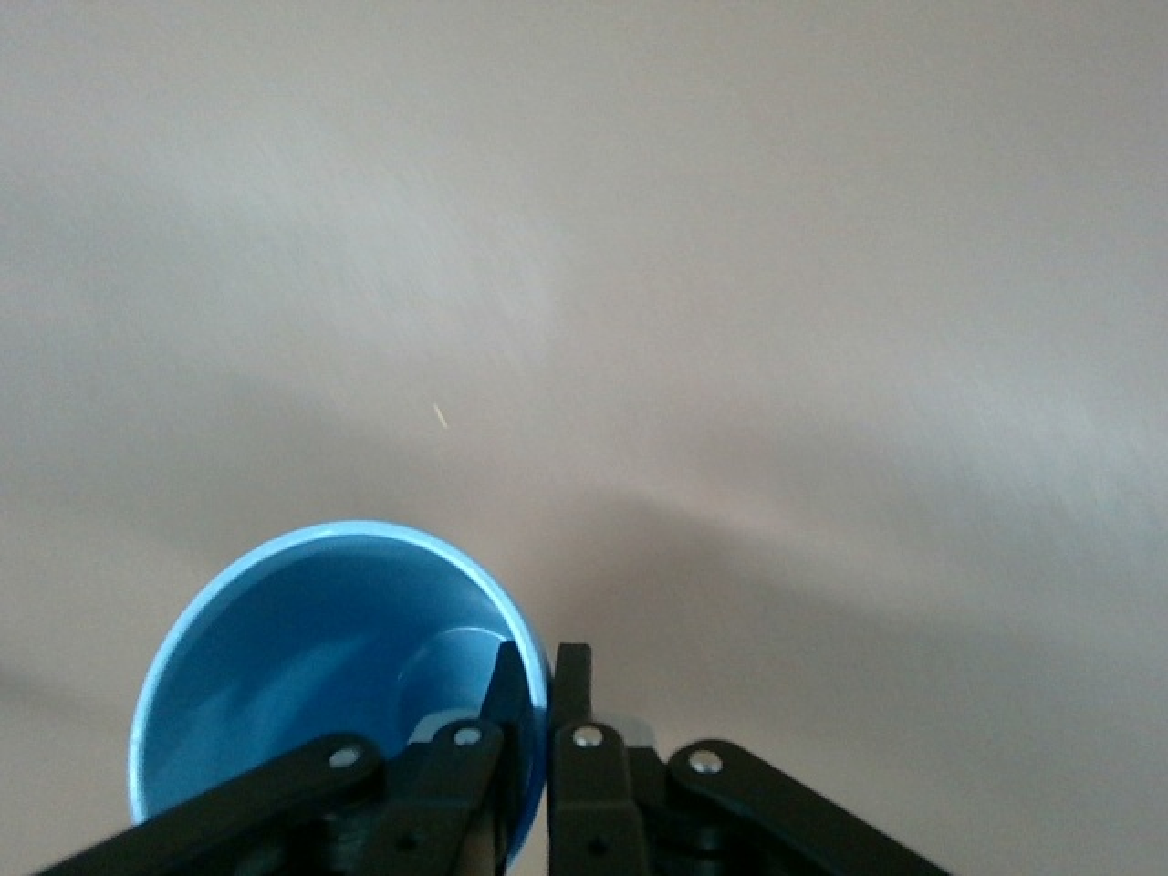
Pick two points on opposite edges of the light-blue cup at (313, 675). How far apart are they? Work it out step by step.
Actual size ≈ 8.0 cm
Endpoints: (152, 665), (545, 691)
Size in pixels = √((545 - 152)² + (691 - 665)²) = 394 px
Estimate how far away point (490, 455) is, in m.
0.295
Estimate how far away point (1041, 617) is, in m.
0.284
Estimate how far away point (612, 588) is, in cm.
29.8
